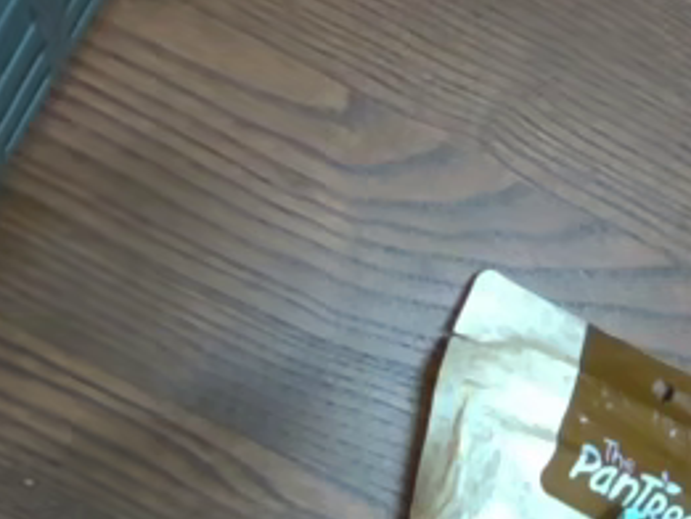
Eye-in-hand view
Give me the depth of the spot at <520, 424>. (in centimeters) 27.5 cm
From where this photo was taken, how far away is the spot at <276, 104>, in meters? 0.299 m
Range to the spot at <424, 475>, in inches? 10.9 in
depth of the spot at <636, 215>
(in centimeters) 31.2 cm
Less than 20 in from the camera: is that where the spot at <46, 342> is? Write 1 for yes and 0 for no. 1
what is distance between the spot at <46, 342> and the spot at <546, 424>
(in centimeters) 16.6 cm
